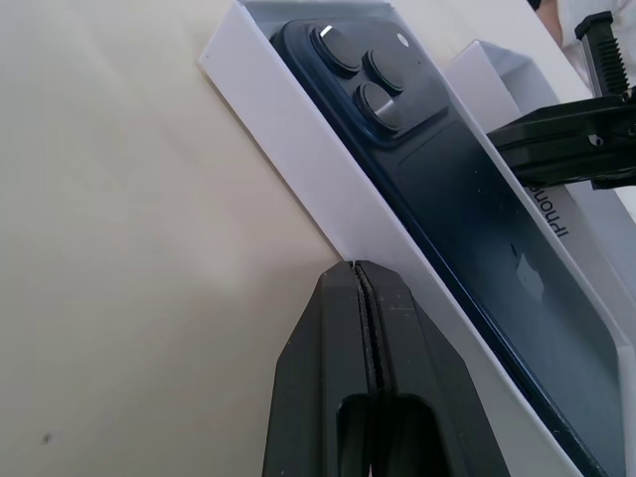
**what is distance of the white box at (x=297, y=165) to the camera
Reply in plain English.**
The white box at (x=297, y=165) lies at roughly 101 millimeters from the camera.

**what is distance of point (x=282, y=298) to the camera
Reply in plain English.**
Point (x=282, y=298) lies at roughly 95 millimeters from the camera.

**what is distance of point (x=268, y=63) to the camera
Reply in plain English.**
Point (x=268, y=63) lies at roughly 94 millimeters from the camera.

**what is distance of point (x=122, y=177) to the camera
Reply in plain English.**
Point (x=122, y=177) lies at roughly 84 millimeters from the camera.

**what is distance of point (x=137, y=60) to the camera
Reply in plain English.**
Point (x=137, y=60) lies at roughly 100 millimeters from the camera.

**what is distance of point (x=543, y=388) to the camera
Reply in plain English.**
Point (x=543, y=388) lies at roughly 91 millimeters from the camera.

